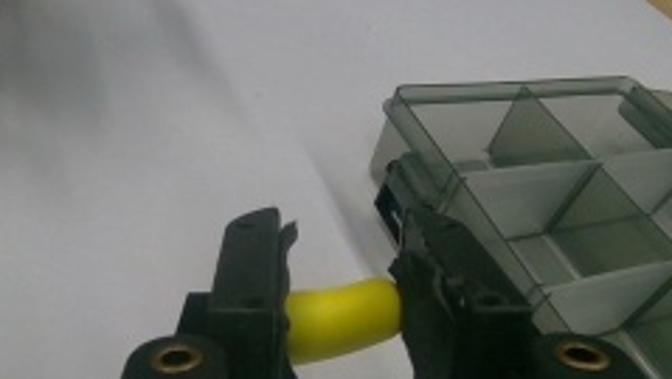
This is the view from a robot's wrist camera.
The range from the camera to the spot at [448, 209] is 20.9 centimetres.
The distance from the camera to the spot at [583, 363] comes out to 7.0 centimetres.
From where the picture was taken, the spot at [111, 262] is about 20.0 centimetres away.
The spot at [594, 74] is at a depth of 38.4 centimetres.
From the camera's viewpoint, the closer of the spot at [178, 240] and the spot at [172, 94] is the spot at [178, 240].
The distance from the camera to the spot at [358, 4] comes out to 37.7 centimetres.
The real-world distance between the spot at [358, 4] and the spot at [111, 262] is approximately 24.0 centimetres.
